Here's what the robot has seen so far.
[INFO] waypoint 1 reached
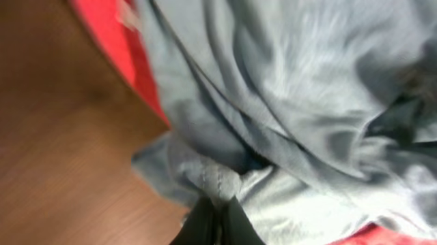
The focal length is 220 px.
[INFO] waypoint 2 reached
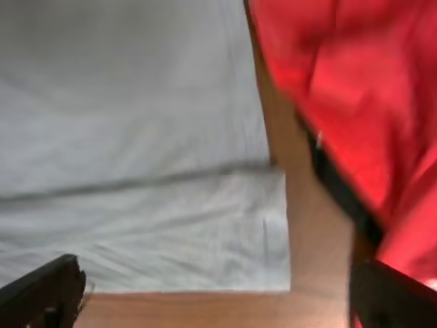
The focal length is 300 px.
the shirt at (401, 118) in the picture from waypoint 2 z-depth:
23.0 centimeters
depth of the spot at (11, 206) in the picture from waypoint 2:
30.2 centimeters
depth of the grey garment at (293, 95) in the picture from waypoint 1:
13.0 centimeters
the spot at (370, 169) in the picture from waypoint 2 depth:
24.1 centimeters
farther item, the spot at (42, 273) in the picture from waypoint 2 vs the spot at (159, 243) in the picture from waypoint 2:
the spot at (159, 243) in the picture from waypoint 2
